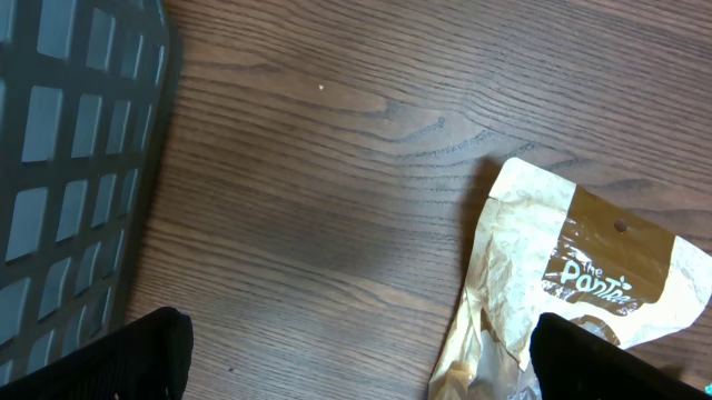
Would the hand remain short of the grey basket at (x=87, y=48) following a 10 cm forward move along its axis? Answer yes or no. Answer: No.
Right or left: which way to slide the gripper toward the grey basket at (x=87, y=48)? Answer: Left.
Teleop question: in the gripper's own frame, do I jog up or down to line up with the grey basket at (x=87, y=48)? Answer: Up.
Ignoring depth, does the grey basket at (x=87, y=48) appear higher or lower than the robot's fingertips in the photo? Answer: Higher.
